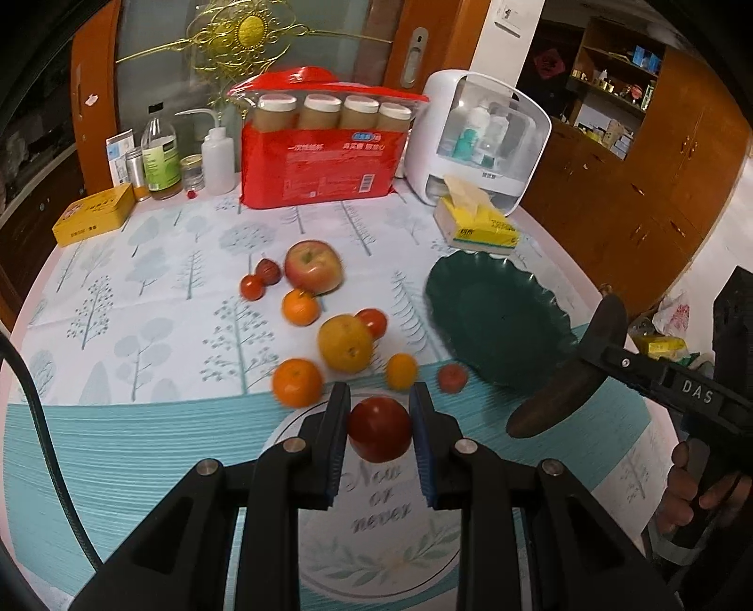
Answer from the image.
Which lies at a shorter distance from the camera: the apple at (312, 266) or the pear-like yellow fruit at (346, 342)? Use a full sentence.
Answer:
Of the apple at (312, 266) and the pear-like yellow fruit at (346, 342), nearest the camera position is the pear-like yellow fruit.
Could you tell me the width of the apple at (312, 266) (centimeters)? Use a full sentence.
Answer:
The real-world width of the apple at (312, 266) is close to 6.4cm.
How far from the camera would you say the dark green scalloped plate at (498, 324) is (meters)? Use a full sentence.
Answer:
In this image, the depth of the dark green scalloped plate at (498, 324) is roughly 0.365m.
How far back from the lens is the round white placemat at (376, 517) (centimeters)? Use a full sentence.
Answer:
The round white placemat at (376, 517) sits 20.2cm from the camera.
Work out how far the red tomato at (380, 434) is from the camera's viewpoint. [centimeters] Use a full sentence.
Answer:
The red tomato at (380, 434) sits 10.4cm from the camera.
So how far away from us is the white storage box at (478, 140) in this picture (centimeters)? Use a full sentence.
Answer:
The distance from the camera to the white storage box at (478, 140) is 49.4cm.
